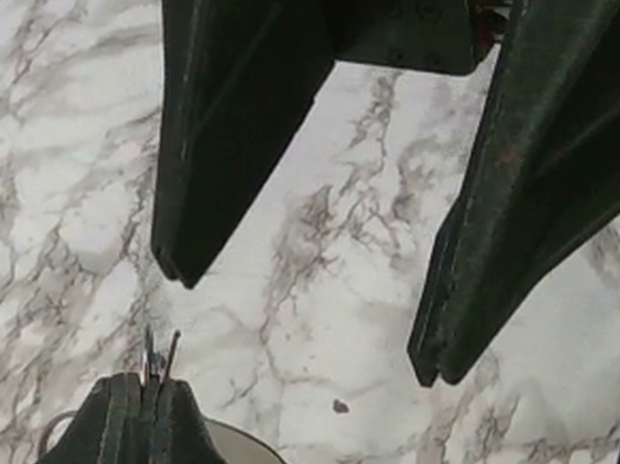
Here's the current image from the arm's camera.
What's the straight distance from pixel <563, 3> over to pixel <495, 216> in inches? 1.3 in
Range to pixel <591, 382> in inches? 18.8 in
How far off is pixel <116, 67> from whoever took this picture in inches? 25.6 in
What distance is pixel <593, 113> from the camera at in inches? 6.1 in
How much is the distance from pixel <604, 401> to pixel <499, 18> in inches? 12.9 in
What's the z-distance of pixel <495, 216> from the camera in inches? 5.6 in
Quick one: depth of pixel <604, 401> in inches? 18.5 in
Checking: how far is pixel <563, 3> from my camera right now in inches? 5.3 in
